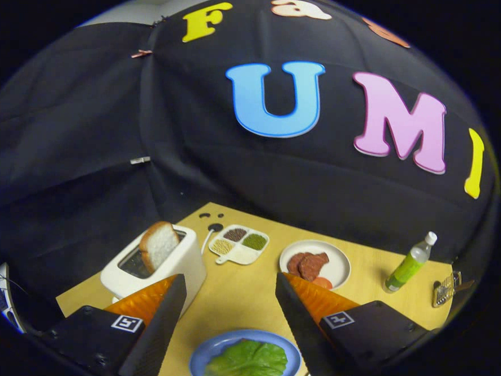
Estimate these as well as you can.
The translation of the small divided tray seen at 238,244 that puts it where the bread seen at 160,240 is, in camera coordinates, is 15 cm to the left, 6 cm up and 23 cm back.
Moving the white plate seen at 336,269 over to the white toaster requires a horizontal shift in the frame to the left.
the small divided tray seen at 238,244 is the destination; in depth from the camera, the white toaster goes farther
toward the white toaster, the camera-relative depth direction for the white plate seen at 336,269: closer
